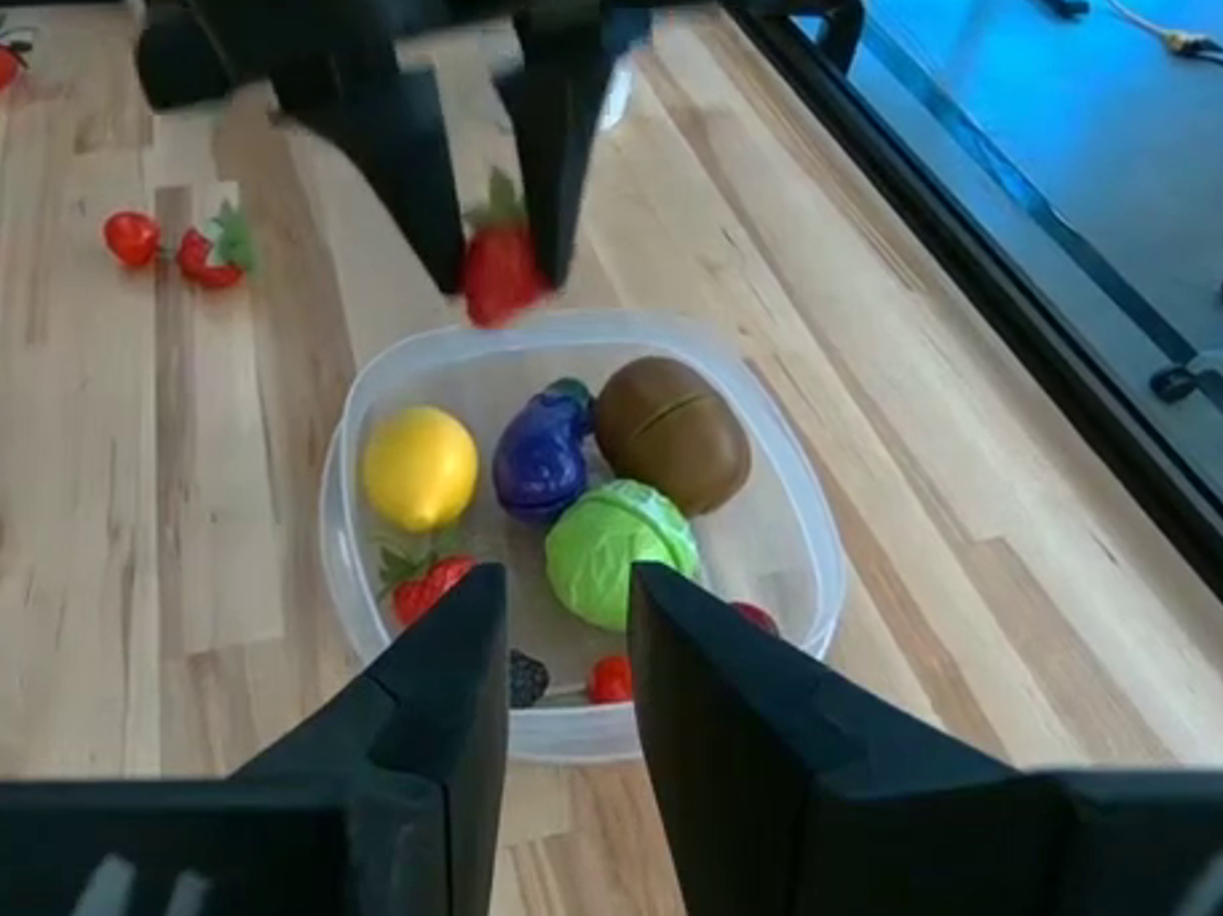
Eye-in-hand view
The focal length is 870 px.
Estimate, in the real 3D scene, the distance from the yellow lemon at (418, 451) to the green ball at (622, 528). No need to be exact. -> 3in
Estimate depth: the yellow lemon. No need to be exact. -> 12in
